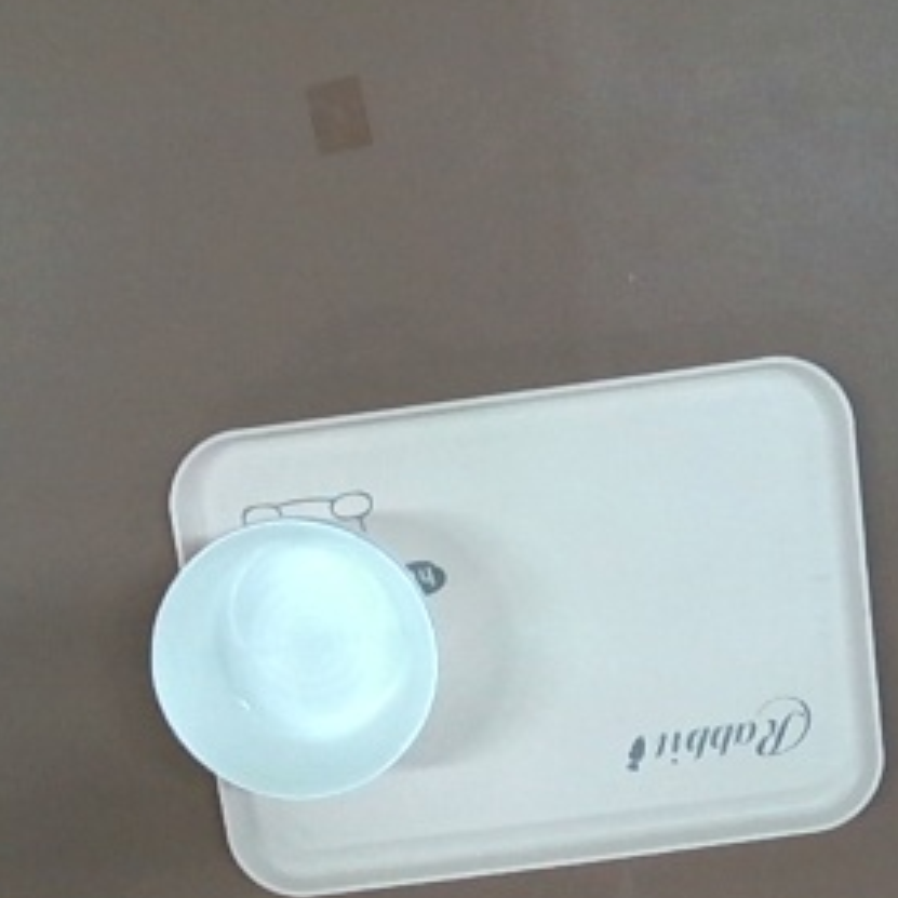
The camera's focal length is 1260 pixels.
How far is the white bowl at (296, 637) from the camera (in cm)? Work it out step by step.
Real span ≈ 12.1 cm
Edge pixels: (153, 661), (436, 661)
Span in the image = 436 − 153 = 283 px
Distance from the camera = focal length × real span ÷ span in the image = 1260 × 12.1 ÷ 283 = 53.9 cm
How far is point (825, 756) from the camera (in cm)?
58.5
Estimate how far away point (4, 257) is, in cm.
55.6
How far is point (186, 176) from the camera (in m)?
0.550
